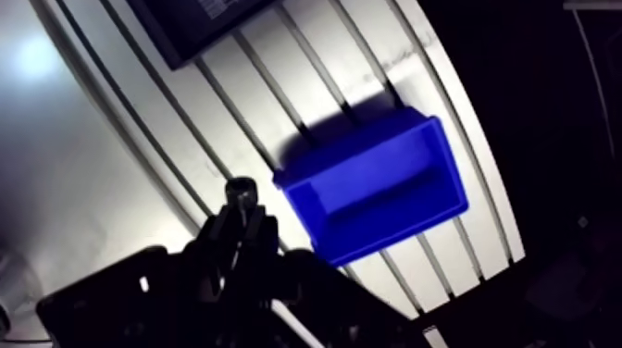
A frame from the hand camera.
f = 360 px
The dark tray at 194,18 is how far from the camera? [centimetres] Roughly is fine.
32 cm
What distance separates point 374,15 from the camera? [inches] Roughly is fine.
13 in
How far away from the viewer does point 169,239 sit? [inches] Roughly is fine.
16 in
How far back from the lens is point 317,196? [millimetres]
397 mm
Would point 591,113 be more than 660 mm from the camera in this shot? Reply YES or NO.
YES
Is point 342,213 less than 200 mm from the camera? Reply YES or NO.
NO
